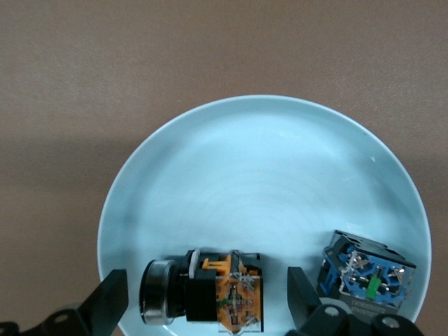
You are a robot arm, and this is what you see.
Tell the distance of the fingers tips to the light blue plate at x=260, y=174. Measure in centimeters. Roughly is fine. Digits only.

7

